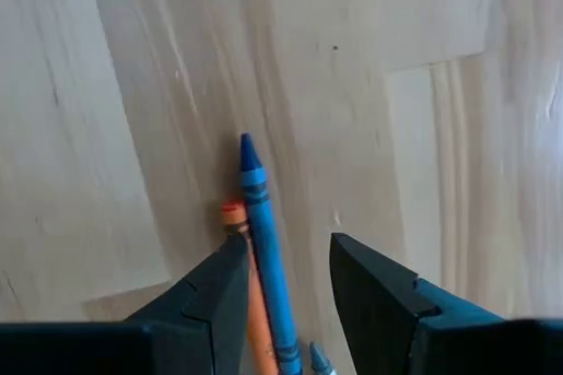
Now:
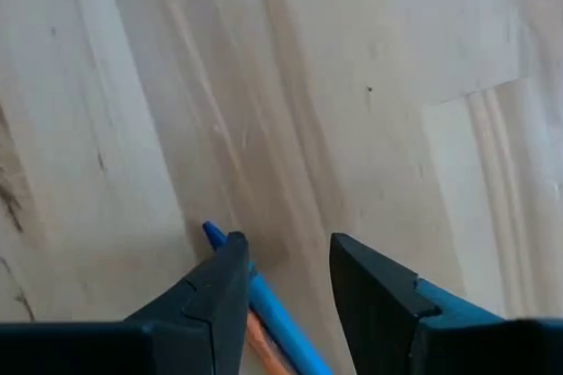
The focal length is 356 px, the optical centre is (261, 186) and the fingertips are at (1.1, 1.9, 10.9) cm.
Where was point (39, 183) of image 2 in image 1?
out of view
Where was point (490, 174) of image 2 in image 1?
[443, 146]
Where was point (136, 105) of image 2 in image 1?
[95, 42]
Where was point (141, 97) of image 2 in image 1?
[101, 35]
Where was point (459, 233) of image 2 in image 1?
[407, 200]
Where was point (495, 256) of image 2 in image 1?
[438, 225]
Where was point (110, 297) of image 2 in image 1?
[64, 238]
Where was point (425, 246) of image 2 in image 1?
[373, 210]
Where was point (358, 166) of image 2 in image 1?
[316, 127]
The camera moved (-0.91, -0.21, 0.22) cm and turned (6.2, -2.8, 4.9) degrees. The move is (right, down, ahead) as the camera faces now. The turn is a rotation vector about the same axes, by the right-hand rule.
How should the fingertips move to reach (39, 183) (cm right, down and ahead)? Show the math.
Match in image 1: out of view, so can't triangulate
Depth ≈ 11.4 cm
Right of the camera = (x − centre x) × depth / focal length = (39 − 261) × 11.4 / 356 = -7.1 cm
Down from the camera = (y − centre y) × depth / focal length = (183 − 186) × 11.4 / 356 = -0.1 cm
From the fingertips = (right, down, depth) − fingertips = (-7.1, -0.1, 11.4) − (1.1, 1.9, 10.9) = (-8.2, -2.0, 0.5) cm
If I closed now, would that point be between the fingertips? no
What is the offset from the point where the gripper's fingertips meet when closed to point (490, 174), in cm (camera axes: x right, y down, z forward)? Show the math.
Match in image 1: (443, 146)
Lens distortion: small
With the camera's turn undone = (443, 146) rotated by (-6.2, 2.8, -4.9) degrees = (461, 168)
Disparity in x = 461 − 490 = -29 px
Pixels from centre = 461 − 261 = 200 px
Depth = (focal length × move right − pixels from centre × move ahead) / disparity = (356 × (-0.91) − 200 × 0.22) / (-29) = (-323.96 − 44) / (-29) = -367.96 / (-29) = 12.7 cm
Right of the camera = (x − centre x) × depth / focal length = (490 − 261) × 12.7 / 356 = 8.2 cm
Down from the camera = (y − centre y) × depth / focal length = (174 − 186) × 12.7 / 356 = -0.4 cm
From the fingertips = (right, down, depth) − fingertips = (8.2, -0.4, 12.7) − (1.1, 1.9, 10.9) = (7.1, -2.3, 1.8) cm
If I closed now, would that point be between the fingertips? no
